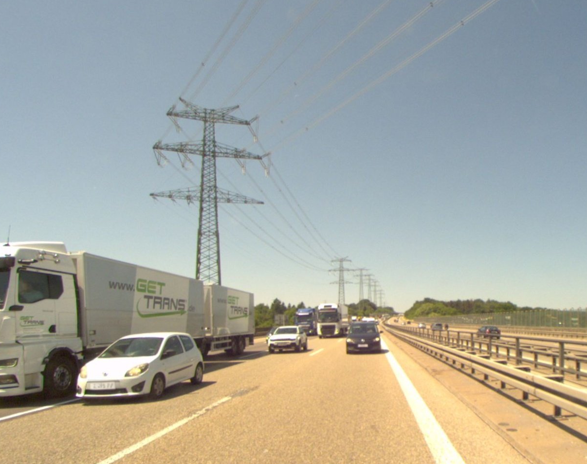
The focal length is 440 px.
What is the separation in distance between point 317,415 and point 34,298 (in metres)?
7.54

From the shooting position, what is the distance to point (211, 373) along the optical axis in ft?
53.1

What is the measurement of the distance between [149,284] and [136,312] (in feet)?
4.14

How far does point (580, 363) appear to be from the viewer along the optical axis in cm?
885

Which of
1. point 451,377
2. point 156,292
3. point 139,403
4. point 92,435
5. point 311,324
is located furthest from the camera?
point 311,324

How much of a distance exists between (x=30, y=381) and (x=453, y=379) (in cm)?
1010

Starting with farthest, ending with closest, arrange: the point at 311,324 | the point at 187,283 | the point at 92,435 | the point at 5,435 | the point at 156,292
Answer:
1. the point at 311,324
2. the point at 187,283
3. the point at 156,292
4. the point at 5,435
5. the point at 92,435

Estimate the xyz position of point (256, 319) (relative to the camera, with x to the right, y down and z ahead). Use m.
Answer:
(-2.14, 5.51, 28.06)

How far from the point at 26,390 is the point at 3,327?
4.96 feet

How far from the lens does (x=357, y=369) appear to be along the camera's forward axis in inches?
577

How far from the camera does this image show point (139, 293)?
49.5 feet

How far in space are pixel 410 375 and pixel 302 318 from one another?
49.3m

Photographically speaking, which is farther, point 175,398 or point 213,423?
point 175,398

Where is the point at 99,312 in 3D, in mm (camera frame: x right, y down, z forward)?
(-5098, 2260, 12866)

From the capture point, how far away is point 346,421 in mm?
7049

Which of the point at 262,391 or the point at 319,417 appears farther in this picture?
the point at 262,391

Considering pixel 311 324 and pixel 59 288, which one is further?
pixel 311 324

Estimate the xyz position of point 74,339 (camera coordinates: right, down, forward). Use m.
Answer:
(-5.33, 2.75, 11.82)

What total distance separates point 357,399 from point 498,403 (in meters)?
3.00

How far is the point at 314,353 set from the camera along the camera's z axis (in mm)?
24159

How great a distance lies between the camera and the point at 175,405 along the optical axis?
9.75 metres

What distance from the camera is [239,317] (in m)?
24.7

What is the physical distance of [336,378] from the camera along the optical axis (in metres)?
12.7
